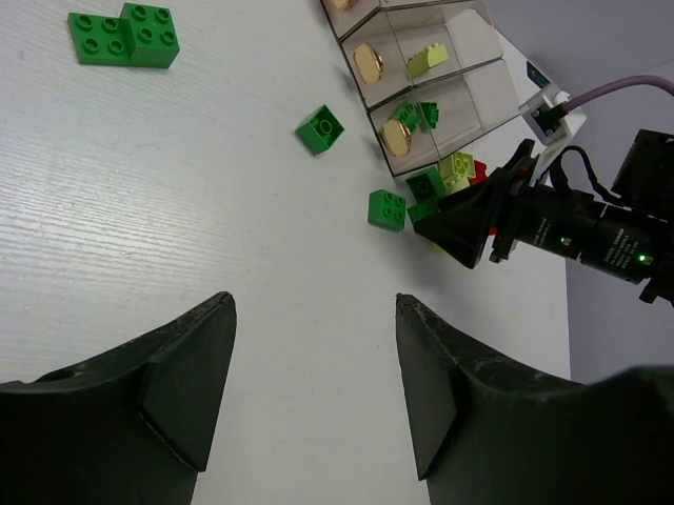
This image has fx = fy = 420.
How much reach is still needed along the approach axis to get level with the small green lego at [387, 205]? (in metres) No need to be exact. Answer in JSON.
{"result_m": 0.23}
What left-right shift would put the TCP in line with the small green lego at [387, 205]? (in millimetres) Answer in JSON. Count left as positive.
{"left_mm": -64}
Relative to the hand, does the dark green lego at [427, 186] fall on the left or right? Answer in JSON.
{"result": "right"}
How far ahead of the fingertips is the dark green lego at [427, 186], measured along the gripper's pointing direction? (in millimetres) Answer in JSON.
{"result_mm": 279}
